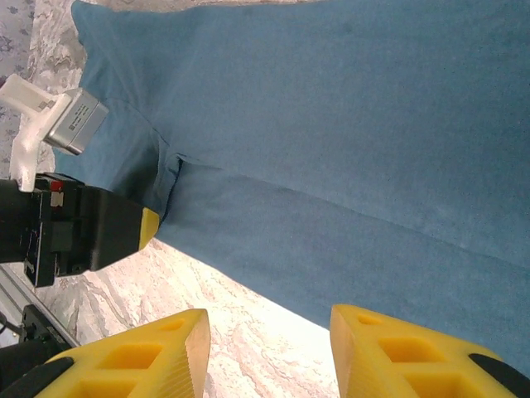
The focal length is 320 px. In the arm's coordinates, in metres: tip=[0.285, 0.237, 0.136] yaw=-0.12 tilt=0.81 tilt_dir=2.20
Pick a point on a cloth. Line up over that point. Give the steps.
Cloth: at (328, 151)
Going straight down, the gripper lands at: (387, 275)
Offset right in the image ~ -0.032 m
Offset up in the image ~ 0.080 m
Image right, in the arm's axes = (cos(yaw), sin(yaw)) = (cos(-0.12), sin(-0.12)) = (0.993, -0.120)
Image up, in the arm's axes = (-sin(yaw), cos(yaw)) = (0.120, 0.993)
Move = offset right * image right + offset up * image up = -0.032 * (0.993, -0.120) + 0.080 * (0.120, 0.993) = (-0.022, 0.083) m
Target = tip + move = (0.285, 0.237) + (-0.022, 0.083) = (0.263, 0.320) m
Length of the move = sqrt((-0.022)**2 + 0.083**2) = 0.086 m
Lined up to begin with (within 0.02 m)? 0.086 >= 0.02, so no
